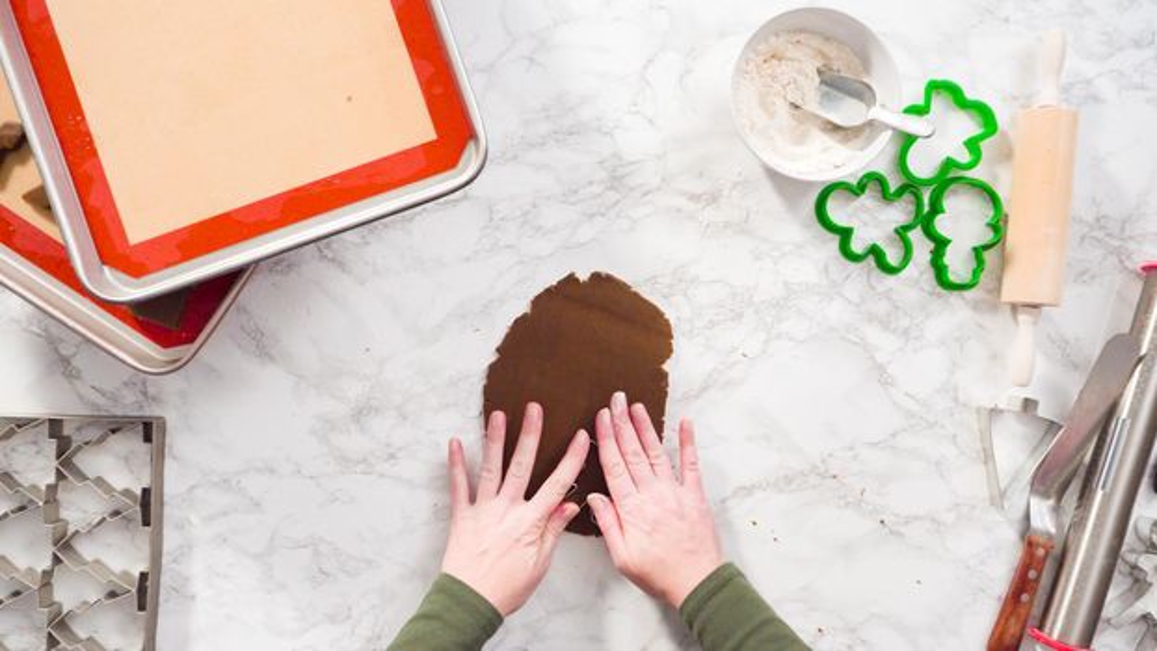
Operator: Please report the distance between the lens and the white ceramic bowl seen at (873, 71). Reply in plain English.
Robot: That's 110.8 centimeters.
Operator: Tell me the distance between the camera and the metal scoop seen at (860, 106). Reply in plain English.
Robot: I'd estimate 109.4 centimeters.
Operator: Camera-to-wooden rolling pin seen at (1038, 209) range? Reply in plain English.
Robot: I'd estimate 111.0 centimeters.
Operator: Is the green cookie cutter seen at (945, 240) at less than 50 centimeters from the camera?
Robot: No
